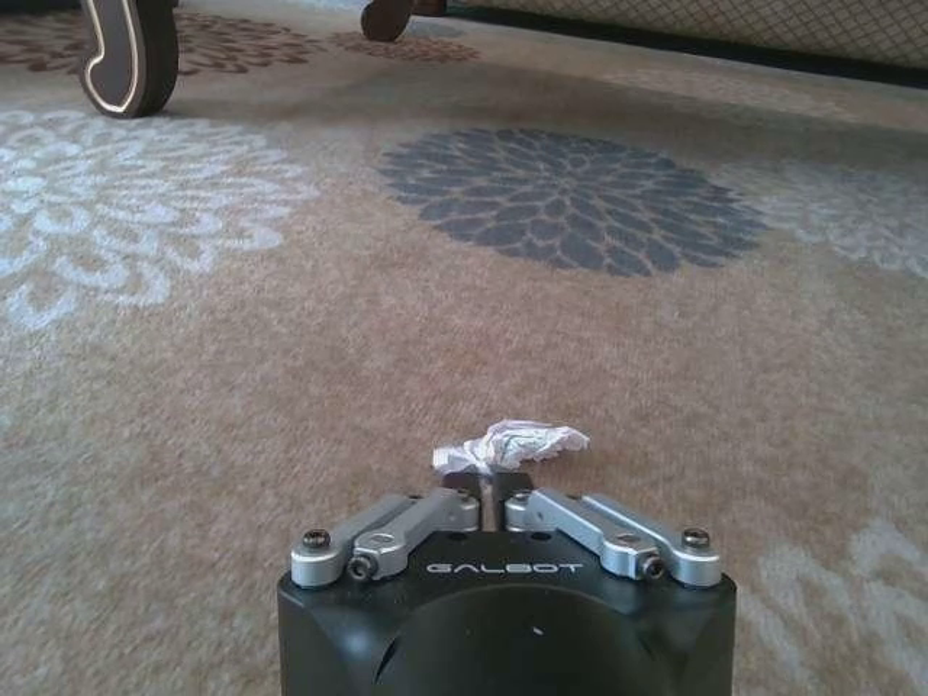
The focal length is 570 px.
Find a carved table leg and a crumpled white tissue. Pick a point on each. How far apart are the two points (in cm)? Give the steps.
Carved table leg: pixel (131, 57), depth ≈ 57.3 cm
Crumpled white tissue: pixel (511, 441), depth ≈ 25.2 cm
Difference in the image plane ≈ 49.3 cm
Depth difference = 57.3 − 25.2 = 32.1 cm
Total distance = √(difference in the image plane² + depth difference²) = √(49.3² + 32.1²) = 58.8 cm
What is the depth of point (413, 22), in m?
1.405
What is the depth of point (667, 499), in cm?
25.6
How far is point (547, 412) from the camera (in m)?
0.296
